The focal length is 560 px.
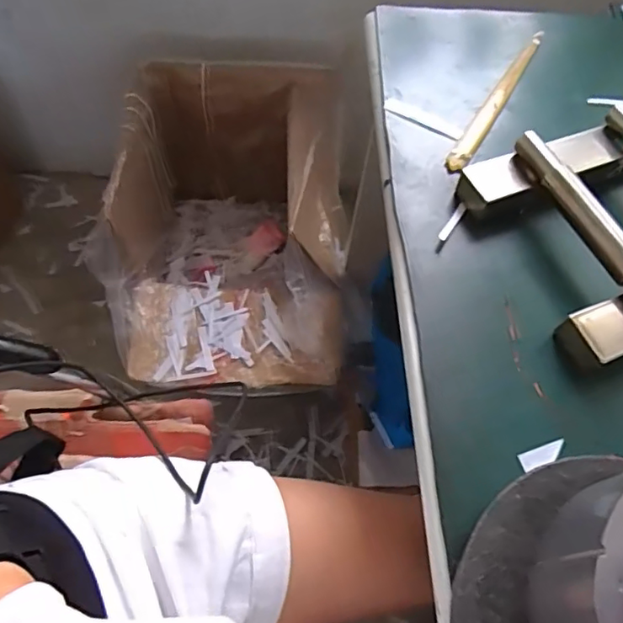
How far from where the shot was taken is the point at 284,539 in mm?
472

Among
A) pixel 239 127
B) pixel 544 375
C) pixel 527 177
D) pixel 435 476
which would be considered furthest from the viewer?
pixel 239 127

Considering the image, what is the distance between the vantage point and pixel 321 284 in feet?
2.983

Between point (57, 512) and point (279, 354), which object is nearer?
point (57, 512)

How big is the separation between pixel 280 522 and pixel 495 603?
0.734ft

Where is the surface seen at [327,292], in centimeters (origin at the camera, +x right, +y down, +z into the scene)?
(2.7, -3.1, 92.3)

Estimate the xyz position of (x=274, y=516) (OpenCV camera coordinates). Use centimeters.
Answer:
(-3.2, 17.8, 48.3)

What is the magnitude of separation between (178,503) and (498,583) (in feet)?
0.882

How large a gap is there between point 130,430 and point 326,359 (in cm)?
34.3

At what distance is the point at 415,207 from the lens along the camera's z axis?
0.443m

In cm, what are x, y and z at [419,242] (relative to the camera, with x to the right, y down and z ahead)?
(8.3, -5.4, 42.9)

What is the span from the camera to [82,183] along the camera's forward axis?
4.303ft

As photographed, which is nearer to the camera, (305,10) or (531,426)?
(531,426)

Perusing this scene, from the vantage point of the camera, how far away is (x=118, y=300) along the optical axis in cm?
84.2

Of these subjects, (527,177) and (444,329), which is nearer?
(444,329)

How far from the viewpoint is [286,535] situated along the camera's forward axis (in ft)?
1.563

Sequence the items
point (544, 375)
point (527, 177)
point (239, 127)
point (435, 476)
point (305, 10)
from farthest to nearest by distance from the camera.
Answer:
1. point (305, 10)
2. point (239, 127)
3. point (527, 177)
4. point (544, 375)
5. point (435, 476)

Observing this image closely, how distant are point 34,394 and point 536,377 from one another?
1.669ft

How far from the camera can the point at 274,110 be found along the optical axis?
102.2 cm

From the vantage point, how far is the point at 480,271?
0.423 meters

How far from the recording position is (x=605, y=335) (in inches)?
14.30

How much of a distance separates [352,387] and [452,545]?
2.656 ft

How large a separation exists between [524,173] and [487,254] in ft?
0.244
